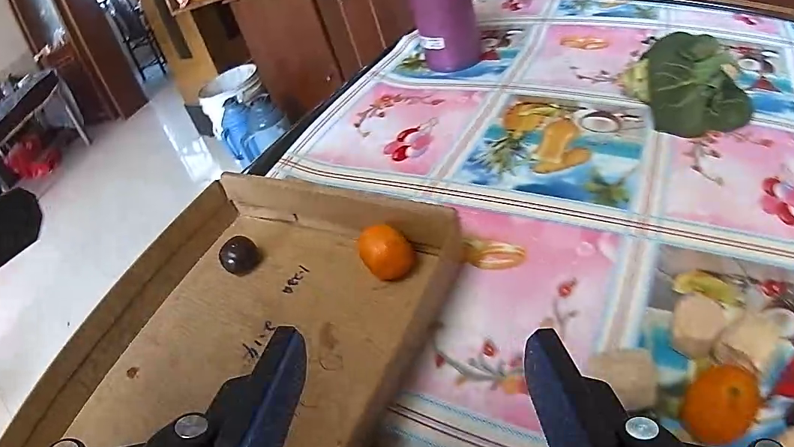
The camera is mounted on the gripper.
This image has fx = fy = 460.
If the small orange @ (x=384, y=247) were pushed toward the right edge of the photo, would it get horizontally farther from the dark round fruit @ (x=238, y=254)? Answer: yes
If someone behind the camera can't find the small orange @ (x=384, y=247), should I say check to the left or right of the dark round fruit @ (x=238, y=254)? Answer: right
